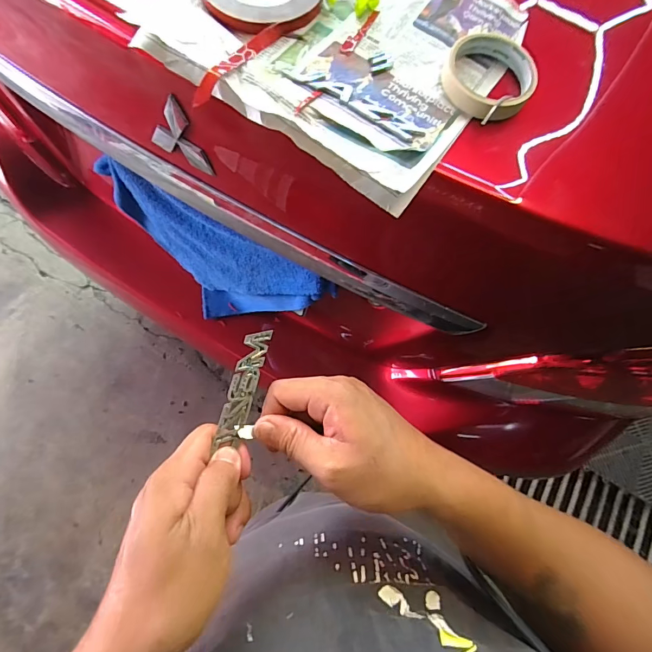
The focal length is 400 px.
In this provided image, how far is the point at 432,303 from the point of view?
1.592ft

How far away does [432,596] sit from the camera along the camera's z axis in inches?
10.85

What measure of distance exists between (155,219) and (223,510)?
0.59m

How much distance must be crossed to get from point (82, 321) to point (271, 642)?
1.48 meters

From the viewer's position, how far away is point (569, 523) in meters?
0.28

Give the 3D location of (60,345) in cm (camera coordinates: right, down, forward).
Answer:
(-92.9, 6.7, 138.7)

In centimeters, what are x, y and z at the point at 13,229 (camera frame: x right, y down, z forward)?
(-123.6, -38.3, 156.9)

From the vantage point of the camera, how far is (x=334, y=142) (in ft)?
1.12

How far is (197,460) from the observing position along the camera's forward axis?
0.822 ft

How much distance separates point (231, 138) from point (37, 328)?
4.334 ft

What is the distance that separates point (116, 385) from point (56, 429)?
0.22 meters

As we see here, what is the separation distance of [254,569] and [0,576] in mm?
1300

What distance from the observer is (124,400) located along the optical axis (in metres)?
1.39

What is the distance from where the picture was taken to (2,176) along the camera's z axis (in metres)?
0.87

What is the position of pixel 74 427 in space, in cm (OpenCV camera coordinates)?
(-82.5, 33.1, 129.7)

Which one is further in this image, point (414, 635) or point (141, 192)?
point (141, 192)

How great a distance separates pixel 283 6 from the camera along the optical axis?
40.0 cm

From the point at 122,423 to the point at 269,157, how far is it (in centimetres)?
111.2

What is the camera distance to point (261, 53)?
38.9 cm

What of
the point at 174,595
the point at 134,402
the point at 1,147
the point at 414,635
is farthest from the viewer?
the point at 134,402

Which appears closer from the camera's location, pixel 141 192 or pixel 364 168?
pixel 364 168

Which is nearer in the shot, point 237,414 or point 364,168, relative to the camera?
point 237,414

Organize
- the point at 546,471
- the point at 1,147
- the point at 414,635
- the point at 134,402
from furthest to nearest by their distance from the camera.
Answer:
the point at 134,402 > the point at 546,471 > the point at 1,147 > the point at 414,635
